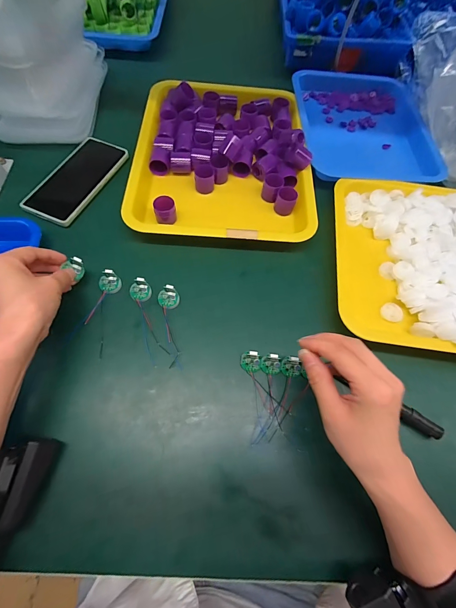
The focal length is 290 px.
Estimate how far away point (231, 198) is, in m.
0.430
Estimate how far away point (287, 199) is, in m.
0.411
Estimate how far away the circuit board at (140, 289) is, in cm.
36.3
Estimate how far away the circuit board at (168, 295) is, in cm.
36.4
